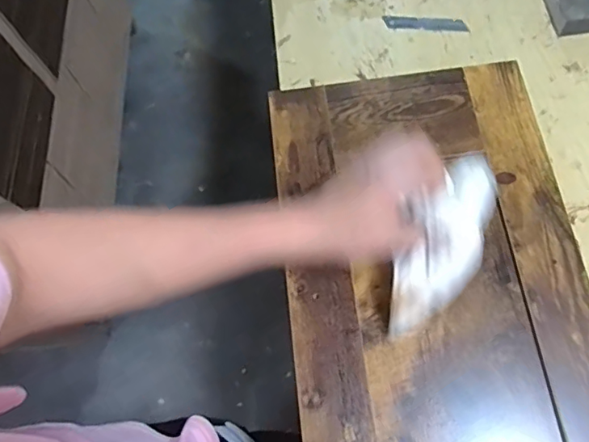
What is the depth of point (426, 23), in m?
0.621
